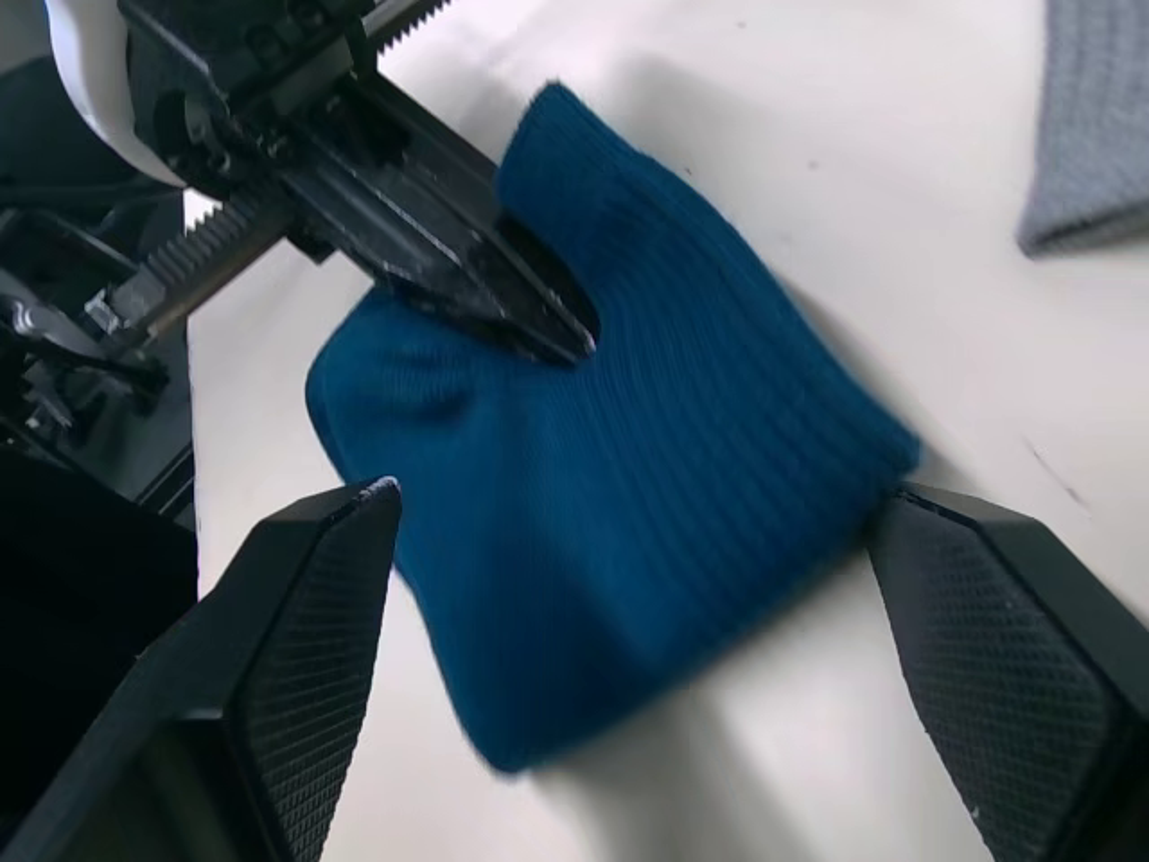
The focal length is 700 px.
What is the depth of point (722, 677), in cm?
10.6
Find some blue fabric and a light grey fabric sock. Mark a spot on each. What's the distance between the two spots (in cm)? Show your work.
Blue fabric: at (616, 512), depth ~ 11.2 cm
Light grey fabric sock: at (1090, 180), depth ~ 10.2 cm
Difference in the image plane ~ 8.6 cm
Depth difference = 11.2 - 10.2 = 1.0 cm
Total distance = sqrt(difference in the image plane**2 + depth difference**2) = sqrt(8.6**2 + 1.0**2) = 8.7 cm
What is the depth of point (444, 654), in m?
0.118
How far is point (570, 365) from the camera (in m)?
0.129
